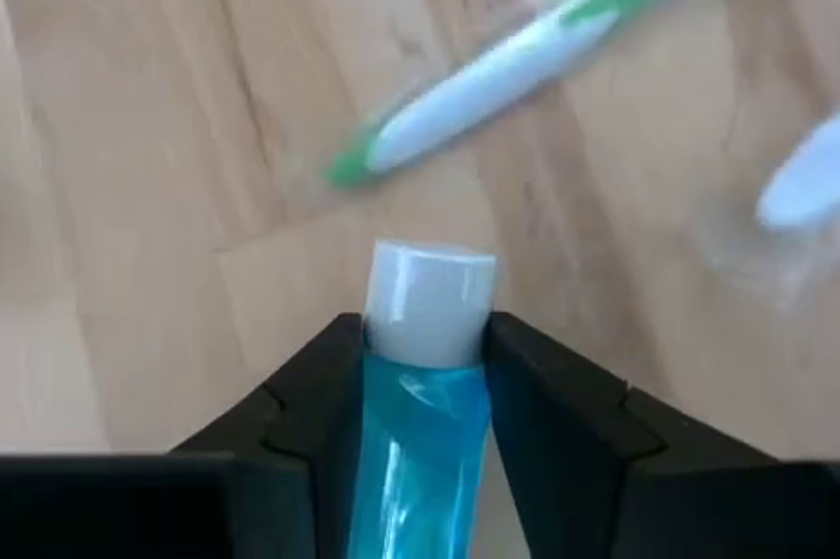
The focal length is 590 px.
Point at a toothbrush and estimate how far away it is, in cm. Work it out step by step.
Location: (537, 53)
Edge pixels: (537, 19), (569, 67)
Apparent size = sqrt((569 - 537)^2 + (67 - 19)^2) = 58 px
Real size ≈ 1.3 cm
Distance = focal length * real size / apparent size = 590 * 1.3 / 58 = 13.2 cm
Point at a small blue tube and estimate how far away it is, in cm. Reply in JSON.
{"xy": [425, 405], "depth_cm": 9.7}
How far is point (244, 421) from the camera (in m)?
0.07
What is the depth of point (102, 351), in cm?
15.9
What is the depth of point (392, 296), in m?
0.10
